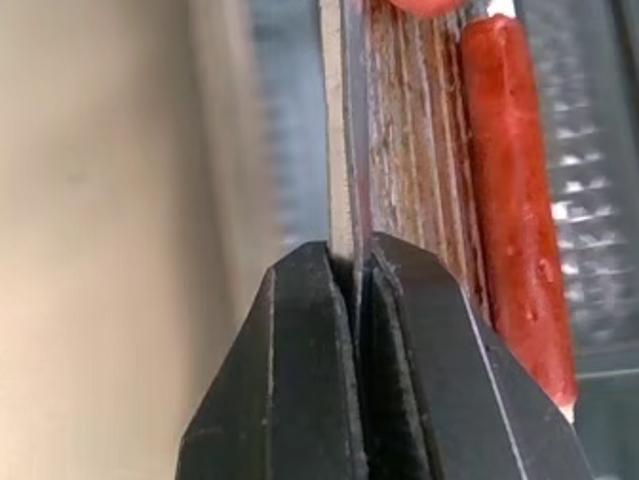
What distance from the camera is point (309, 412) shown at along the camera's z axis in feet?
0.212

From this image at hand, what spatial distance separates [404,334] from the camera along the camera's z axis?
7.2 cm

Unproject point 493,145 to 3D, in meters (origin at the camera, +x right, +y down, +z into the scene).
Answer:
(0.043, -0.024, 0.187)

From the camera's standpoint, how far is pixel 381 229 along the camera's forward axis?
0.096m

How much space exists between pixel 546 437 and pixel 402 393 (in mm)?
12

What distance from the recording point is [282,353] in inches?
2.76

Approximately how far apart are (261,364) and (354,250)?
0.021 metres

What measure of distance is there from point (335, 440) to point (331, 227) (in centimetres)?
3.0

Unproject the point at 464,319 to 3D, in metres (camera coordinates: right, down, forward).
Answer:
(0.014, 0.008, 0.074)

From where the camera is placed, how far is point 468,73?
0.189 meters

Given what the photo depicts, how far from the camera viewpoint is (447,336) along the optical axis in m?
0.071

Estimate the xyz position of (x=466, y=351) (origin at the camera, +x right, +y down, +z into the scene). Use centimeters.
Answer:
(1.4, 1.0, 7.0)

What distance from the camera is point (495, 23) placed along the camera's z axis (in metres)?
0.191

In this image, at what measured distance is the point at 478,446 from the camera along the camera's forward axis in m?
0.062

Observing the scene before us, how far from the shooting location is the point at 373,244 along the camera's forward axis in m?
0.088
